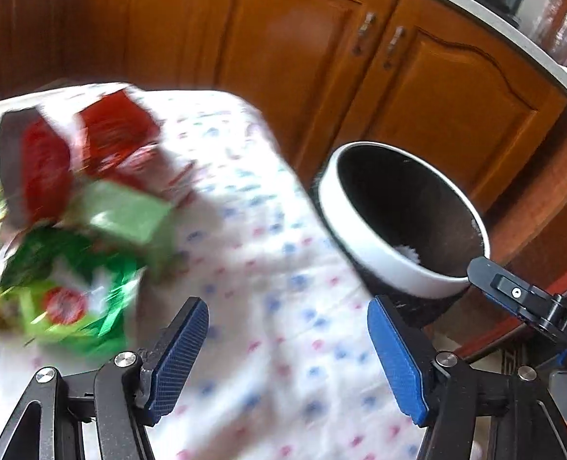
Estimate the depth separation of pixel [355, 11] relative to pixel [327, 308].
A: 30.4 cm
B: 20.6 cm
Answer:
A
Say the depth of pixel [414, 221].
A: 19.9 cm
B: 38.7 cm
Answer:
B
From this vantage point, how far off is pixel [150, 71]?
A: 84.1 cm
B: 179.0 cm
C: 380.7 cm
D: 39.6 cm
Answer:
A
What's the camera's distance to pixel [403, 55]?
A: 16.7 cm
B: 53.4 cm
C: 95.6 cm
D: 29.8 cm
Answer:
B
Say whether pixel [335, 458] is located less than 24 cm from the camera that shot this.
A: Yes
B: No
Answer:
A
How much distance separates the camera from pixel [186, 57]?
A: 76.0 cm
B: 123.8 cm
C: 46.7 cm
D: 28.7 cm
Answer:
A
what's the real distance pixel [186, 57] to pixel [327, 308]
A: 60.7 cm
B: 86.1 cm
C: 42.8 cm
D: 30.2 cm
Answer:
B
